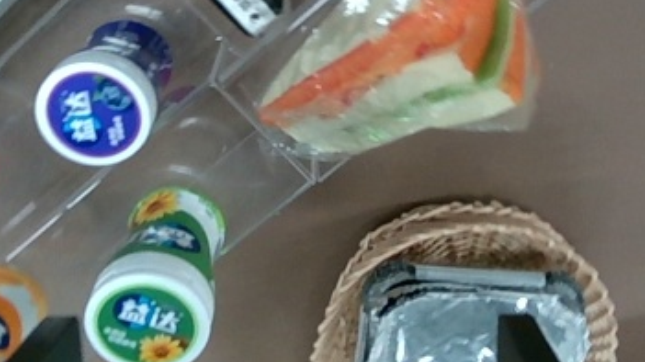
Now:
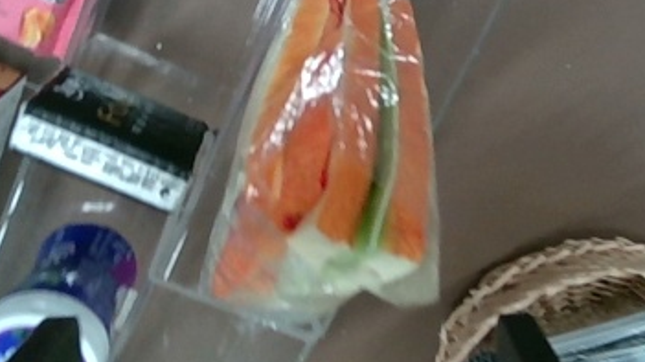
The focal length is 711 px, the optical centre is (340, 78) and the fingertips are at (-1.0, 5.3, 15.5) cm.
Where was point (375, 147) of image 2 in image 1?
[492, 28]
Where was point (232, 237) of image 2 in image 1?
[351, 53]
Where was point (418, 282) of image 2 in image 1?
[509, 120]
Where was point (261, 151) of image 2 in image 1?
out of view
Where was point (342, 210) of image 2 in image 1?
[472, 52]
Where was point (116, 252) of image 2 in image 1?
[165, 57]
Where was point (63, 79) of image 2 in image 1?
out of view
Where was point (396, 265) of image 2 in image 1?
[501, 101]
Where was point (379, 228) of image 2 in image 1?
[501, 72]
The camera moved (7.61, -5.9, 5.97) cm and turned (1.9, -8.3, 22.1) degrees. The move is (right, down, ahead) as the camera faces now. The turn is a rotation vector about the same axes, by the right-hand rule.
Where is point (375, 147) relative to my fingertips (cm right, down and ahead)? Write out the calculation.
In image 1: (492, 28)
Lens distortion: small
Corrected for the turn = (492, 28) rotated by (-1.9, 8.3, -22.1) degrees = (574, -26)
Shift in x = 574 - 375 = 199 px
Pixels from centre = 574 - 340 = 234 px
Depth = (focal length * move right - pixels from centre * move ahead) / shift = (711 * 7.61 - 234 * 5.97) / 199 = (5410.71 - 1396.98) / 199 = 4013.73 / 199 = 20.2 cm
Right of the camera = (x - centre x) * depth / focal length = (375 - 340) * 20.2 / 711 = 1.0 cm
Down from the camera = (y - centre y) * depth / focal length = (147 - 78) * 20.2 / 711 = 2.0 cm
Offset = (right, down, depth) - fingertips = (1.0, 2.0, 20.2) - (-1.0, 5.3, 15.5) = (2.0, -3.3, 4.7) cm
If I closed now, would that point be between the fingertips? no
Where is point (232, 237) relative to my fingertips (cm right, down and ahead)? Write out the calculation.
In image 1: (351, 53)
Lens distortion: small
Corrected for the turn = (351, 53) rotated by (-1.9, 8.3, -22.1) degrees = (446, 54)
Shift in x = 446 - 232 = 214 px
Pixels from centre = 446 - 340 = 106 px
Depth = (focal length * move right - pixels from centre * move ahead) / shift = (711 * 7.61 - 106 * 5.97) / 214 = (5410.71 - 632.82) / 214 = 4777.89 / 214 = 22.3 cm
Right of the camera = (x - centre x) * depth / focal length = (232 - 340) * 22.3 / 711 = -3.4 cm
Down from the camera = (y - centre y) * depth / focal length = (237 - 78) * 22.3 / 711 = 5.0 cm
Offset = (right, down, depth) - fingertips = (-3.4, 5.0, 22.3) - (-1.0, 5.3, 15.5) = (-2.4, -0.3, 6.8) cm
If I closed now, would that point be between the fingertips? no
